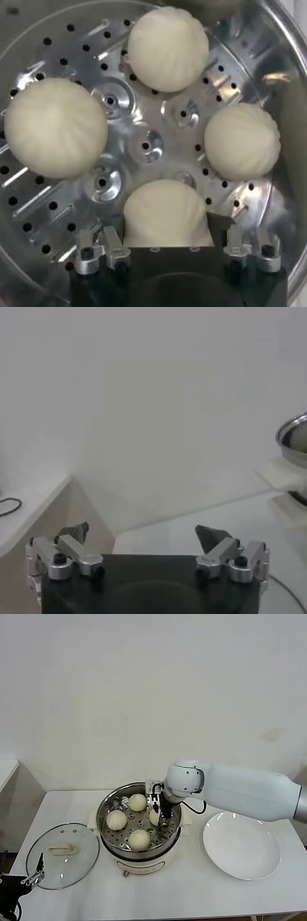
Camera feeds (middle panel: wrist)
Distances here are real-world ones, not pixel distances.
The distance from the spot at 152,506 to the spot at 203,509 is 13.3 cm.
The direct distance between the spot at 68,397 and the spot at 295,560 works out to 59.3 cm.
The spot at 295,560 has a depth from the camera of 47.6 cm.
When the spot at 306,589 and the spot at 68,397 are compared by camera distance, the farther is the spot at 68,397.
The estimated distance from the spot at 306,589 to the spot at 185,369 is 49.3 cm.
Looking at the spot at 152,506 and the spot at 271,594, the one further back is the spot at 152,506.
